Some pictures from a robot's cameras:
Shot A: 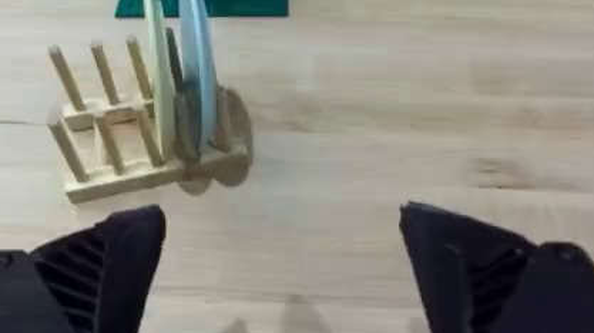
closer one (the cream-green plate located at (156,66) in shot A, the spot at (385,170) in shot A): The cream-green plate located at (156,66) in shot A
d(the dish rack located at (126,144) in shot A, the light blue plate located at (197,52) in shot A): 12cm
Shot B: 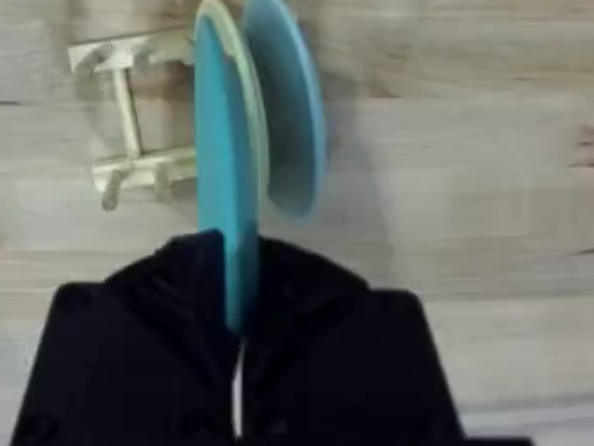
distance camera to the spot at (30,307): 39cm
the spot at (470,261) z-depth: 44cm
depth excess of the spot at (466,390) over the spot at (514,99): 7cm
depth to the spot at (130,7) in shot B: 35cm
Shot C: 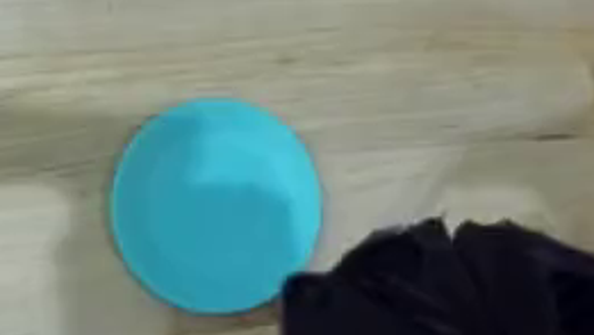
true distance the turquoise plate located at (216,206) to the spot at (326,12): 13cm
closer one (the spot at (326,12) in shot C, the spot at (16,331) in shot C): The spot at (16,331) in shot C
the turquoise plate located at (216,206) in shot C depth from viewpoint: 45cm
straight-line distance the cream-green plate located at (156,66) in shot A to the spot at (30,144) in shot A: 16cm
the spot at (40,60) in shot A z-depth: 44cm
